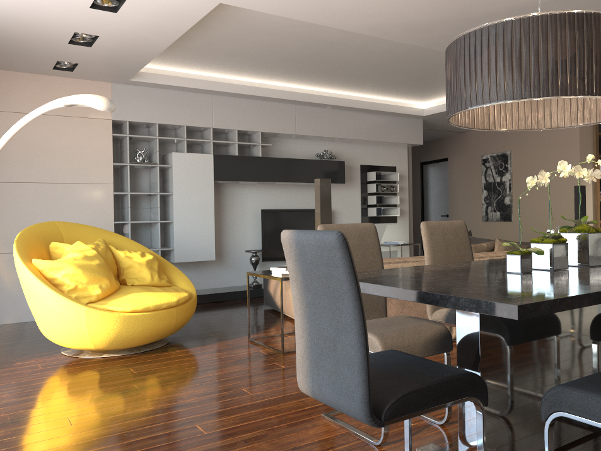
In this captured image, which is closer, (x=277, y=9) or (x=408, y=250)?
(x=277, y=9)

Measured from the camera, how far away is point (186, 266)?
710cm

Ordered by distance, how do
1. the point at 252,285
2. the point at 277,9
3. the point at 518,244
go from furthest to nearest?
the point at 252,285
the point at 518,244
the point at 277,9

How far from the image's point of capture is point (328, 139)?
793cm

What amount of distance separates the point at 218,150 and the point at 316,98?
1.44 metres

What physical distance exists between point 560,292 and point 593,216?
688cm

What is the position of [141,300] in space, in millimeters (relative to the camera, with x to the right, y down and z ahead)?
(-1177, 559, 4316)

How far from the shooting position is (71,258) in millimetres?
4254

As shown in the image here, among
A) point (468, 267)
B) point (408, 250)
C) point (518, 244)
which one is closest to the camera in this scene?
point (468, 267)

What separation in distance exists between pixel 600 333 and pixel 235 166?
17.1 feet

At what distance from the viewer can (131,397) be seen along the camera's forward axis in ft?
10.8

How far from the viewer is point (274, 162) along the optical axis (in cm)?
726

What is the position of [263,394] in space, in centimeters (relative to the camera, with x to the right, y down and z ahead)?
(-21, 96, 321)

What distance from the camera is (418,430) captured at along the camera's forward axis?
2556 millimetres

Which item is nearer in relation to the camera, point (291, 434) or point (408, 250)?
point (291, 434)

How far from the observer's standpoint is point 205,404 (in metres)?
3.09

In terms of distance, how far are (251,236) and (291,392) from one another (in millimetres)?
4430

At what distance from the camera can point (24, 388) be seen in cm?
358

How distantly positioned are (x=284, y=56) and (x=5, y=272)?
138 inches

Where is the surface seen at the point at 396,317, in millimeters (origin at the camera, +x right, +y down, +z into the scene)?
(485, 464, 2766)

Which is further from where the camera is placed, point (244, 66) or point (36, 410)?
point (244, 66)

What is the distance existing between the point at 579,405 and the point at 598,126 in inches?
301

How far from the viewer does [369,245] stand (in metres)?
2.92
